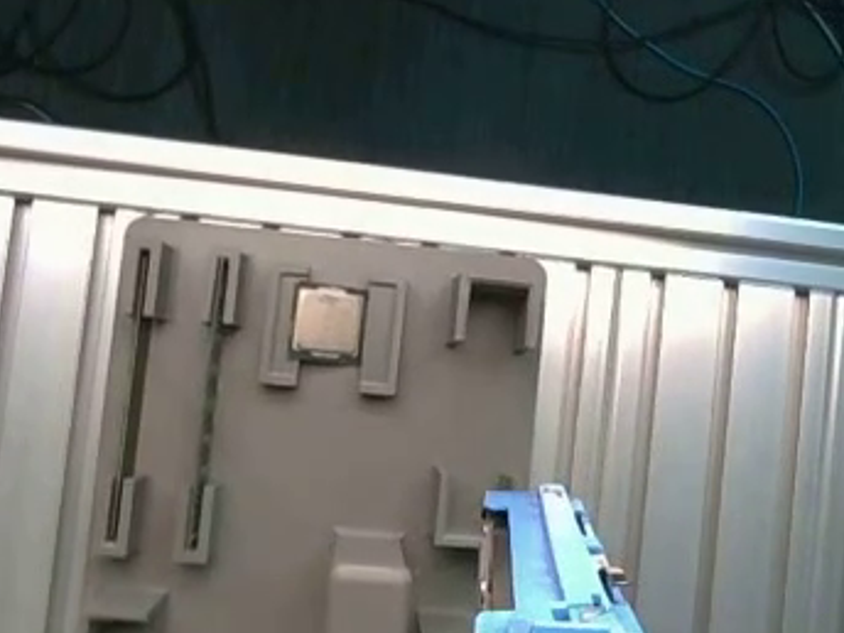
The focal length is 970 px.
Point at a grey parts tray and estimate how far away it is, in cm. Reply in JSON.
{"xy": [317, 415], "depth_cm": 47.2}
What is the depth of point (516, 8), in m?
1.35
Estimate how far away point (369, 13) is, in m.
1.32
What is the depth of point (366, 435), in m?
0.47
